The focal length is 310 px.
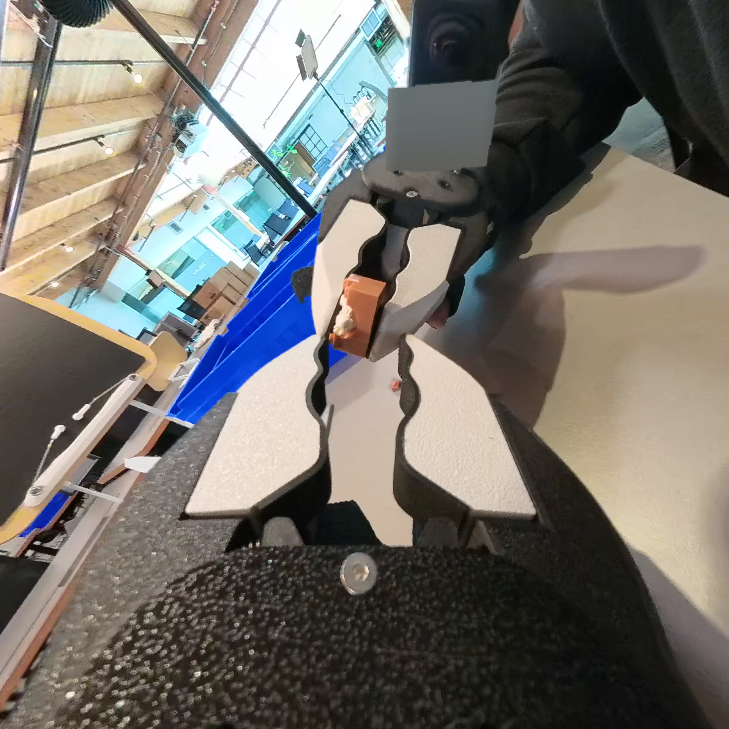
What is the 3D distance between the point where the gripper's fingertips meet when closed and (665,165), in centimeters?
81.3

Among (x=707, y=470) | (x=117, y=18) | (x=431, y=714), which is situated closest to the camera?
(x=431, y=714)

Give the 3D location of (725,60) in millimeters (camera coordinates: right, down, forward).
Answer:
(162, -136, 137)

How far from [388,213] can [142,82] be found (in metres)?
6.416

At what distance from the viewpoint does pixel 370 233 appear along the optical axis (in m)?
0.169

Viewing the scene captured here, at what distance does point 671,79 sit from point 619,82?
93 mm

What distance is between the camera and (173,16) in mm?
3904

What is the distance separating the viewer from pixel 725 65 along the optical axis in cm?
13.8

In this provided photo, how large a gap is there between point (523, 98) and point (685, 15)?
0.134m

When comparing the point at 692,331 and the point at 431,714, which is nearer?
the point at 431,714

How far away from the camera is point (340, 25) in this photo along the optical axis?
4.633m

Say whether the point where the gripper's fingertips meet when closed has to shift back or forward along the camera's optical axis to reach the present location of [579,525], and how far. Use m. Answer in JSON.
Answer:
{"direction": "back", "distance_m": 0.083}

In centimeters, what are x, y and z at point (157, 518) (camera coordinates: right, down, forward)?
(-4.1, 3.0, 6.0)

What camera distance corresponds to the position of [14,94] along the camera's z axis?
2.940m

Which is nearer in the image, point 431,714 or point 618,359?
point 431,714

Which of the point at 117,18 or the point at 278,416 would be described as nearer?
the point at 278,416

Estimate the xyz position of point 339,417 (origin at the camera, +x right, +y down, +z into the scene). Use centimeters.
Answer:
(-2.6, 5.5, 31.8)

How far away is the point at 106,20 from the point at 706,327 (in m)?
5.433

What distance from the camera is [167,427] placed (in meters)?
1.663

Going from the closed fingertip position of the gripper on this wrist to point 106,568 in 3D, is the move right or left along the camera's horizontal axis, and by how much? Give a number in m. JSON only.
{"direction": "left", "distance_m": 0.044}

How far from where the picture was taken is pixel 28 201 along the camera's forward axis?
392.8cm

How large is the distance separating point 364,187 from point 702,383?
19.7 centimetres

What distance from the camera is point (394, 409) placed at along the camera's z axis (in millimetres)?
265

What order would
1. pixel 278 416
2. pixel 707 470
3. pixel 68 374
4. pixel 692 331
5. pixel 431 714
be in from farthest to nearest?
pixel 68 374 > pixel 692 331 > pixel 707 470 > pixel 278 416 > pixel 431 714

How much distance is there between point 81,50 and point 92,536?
4843mm

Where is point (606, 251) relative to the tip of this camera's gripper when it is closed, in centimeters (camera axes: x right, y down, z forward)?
(16.9, -6.7, 6.9)

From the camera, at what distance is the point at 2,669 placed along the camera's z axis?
105.7 centimetres
